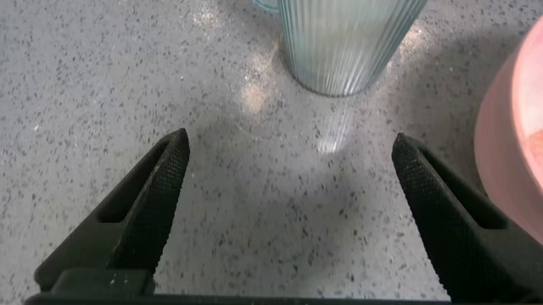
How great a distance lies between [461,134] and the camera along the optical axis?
17.5 centimetres

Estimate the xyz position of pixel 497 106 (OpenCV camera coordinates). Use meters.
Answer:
(0.102, -0.020, 0.119)

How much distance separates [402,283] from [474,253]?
0.316ft

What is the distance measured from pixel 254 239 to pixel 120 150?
0.12m

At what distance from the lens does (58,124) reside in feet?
0.69

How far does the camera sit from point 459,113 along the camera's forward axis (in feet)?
0.59

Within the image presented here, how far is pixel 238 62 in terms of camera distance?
0.21 metres

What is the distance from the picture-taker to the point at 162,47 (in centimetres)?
22.2

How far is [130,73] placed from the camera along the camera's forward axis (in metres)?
0.22

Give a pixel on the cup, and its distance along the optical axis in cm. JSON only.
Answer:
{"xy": [346, 42], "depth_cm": 13.4}

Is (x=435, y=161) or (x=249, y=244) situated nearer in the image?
(x=435, y=161)

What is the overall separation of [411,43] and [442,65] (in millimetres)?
27

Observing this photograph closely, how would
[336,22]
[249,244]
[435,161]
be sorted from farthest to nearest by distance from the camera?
[249,244]
[336,22]
[435,161]

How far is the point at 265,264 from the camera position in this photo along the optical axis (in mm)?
163

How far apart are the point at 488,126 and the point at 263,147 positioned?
0.12 m

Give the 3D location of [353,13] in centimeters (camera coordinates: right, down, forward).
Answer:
(3.7, -5.9, 11.5)

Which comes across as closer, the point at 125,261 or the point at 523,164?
the point at 125,261

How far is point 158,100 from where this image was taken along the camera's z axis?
20.7 cm
